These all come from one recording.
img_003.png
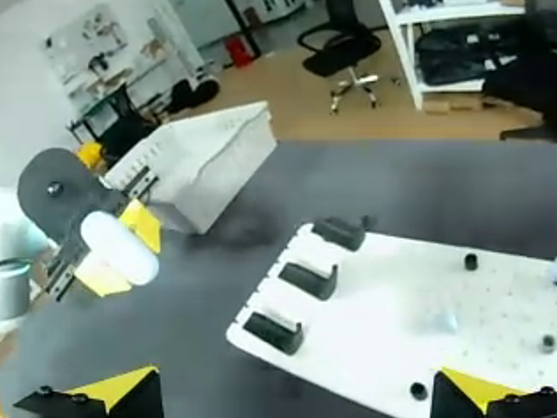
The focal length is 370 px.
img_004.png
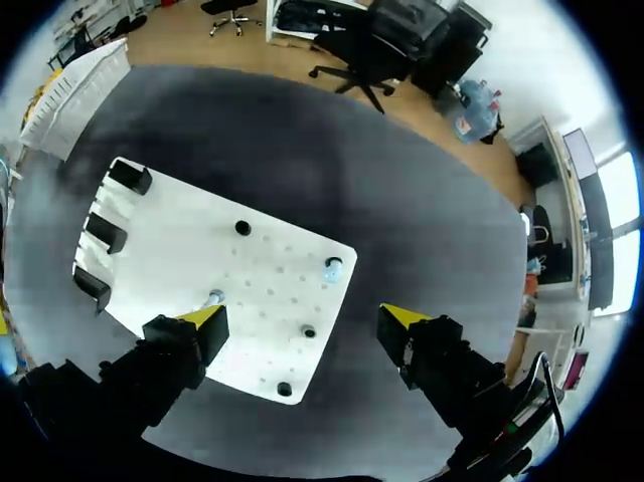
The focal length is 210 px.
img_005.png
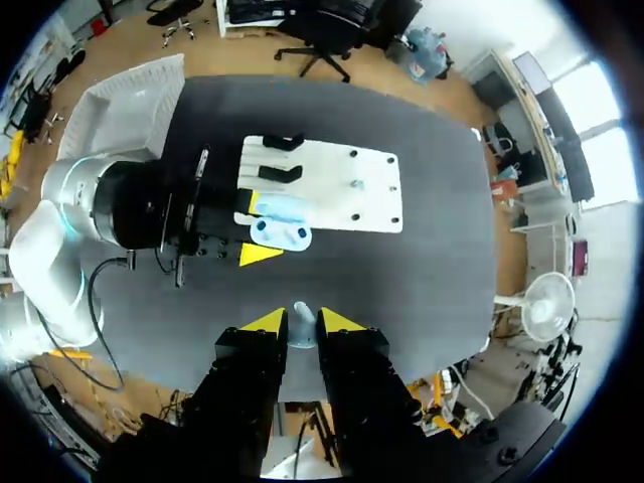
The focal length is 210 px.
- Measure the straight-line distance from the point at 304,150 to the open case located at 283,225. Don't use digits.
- Twenty-three centimetres
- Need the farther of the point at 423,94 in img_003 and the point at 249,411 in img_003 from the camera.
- The point at 423,94 in img_003
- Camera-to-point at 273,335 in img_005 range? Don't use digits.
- Seven centimetres
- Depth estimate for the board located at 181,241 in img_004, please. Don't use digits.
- Sixteen centimetres
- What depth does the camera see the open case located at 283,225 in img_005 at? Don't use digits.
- Seventeen centimetres
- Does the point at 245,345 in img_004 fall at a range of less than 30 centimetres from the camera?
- Yes
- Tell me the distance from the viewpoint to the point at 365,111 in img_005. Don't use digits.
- Forty centimetres
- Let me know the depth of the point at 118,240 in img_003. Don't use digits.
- Nineteen centimetres
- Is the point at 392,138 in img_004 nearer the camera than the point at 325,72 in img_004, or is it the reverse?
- The point at 392,138 in img_004
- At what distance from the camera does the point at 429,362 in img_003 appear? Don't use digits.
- Twenty-four centimetres
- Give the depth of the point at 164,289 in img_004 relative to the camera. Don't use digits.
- Fifteen centimetres
